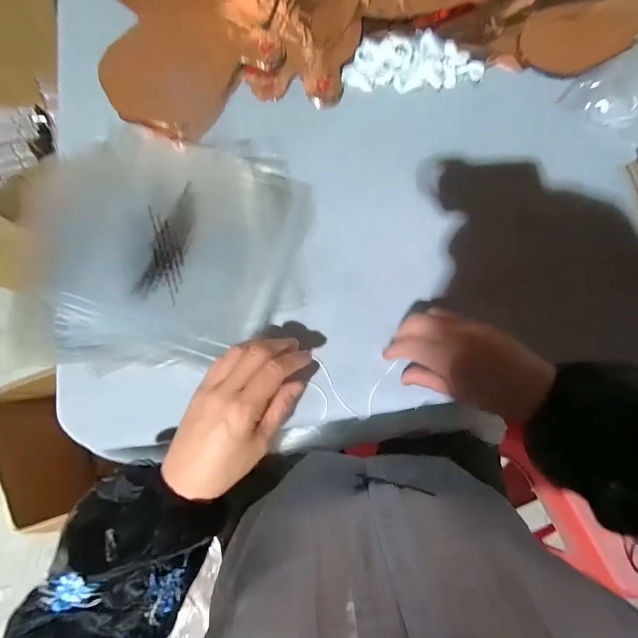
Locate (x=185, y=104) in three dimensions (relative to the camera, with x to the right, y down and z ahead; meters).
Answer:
(-0.166, -0.267, 0.439)

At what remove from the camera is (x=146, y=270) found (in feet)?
1.182

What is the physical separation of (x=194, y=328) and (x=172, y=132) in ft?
0.759

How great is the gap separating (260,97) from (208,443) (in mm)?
383

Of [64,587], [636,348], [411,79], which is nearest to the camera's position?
[64,587]

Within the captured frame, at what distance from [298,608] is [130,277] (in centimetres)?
31.5

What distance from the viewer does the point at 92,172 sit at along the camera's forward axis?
0.382 m

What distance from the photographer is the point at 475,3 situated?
0.431 meters

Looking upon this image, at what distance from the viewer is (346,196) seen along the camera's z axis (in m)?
0.405

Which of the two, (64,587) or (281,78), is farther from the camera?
(281,78)

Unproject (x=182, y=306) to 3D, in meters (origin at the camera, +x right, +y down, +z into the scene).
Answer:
(-0.138, -0.013, 0.355)

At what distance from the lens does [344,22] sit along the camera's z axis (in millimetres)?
421

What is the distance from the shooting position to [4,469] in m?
0.700

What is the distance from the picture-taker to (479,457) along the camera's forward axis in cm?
45.0

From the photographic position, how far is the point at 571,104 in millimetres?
418

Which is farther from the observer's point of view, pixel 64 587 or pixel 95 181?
pixel 95 181

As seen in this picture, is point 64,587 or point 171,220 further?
point 171,220

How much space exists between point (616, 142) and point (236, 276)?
45.6 cm

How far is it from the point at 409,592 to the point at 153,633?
0.187 m

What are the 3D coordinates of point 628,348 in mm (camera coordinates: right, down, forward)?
(316, 30, 361)

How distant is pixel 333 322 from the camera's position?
0.366 metres

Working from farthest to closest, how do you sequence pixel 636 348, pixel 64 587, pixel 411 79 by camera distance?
pixel 411 79, pixel 636 348, pixel 64 587

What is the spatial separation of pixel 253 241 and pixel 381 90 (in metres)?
0.240
